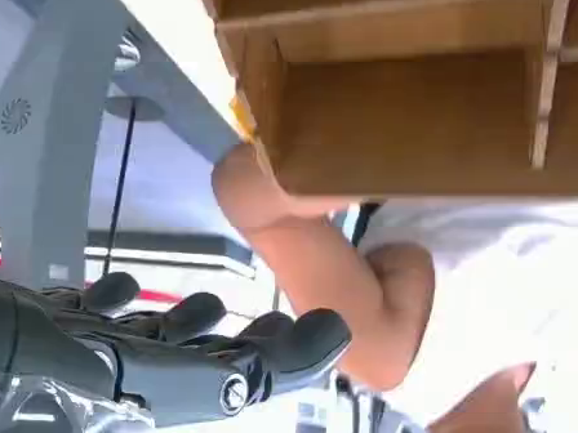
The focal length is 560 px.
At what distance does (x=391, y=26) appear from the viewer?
0.24 meters

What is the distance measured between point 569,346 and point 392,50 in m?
0.72

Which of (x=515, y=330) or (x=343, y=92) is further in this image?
(x=515, y=330)

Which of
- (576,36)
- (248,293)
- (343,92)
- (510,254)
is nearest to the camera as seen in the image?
(576,36)

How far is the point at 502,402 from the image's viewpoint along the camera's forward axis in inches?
32.44

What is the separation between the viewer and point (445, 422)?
0.82 m

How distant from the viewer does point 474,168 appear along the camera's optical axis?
0.23 m

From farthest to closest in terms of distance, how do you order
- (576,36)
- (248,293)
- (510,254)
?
(248,293) → (510,254) → (576,36)

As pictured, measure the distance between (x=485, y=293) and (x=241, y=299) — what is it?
488.2 cm

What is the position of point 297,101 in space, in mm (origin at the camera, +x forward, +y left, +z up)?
(258, -3, 53)

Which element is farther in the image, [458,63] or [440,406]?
[440,406]

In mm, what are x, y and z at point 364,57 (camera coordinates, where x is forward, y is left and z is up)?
(254, -32, 71)

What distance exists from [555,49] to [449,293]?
23.62 inches

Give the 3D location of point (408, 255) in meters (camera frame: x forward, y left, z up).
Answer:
(0.763, -0.149, -0.050)

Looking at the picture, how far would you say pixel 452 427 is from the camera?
2.671 feet

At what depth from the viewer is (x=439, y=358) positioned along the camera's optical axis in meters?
0.77

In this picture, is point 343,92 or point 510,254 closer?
point 343,92

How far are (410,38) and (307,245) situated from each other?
1.502ft

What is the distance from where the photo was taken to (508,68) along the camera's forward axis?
238 mm

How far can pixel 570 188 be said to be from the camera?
21.8 centimetres

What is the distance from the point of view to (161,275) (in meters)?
5.43

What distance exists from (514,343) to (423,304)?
0.15 m

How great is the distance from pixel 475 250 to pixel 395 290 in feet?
0.36
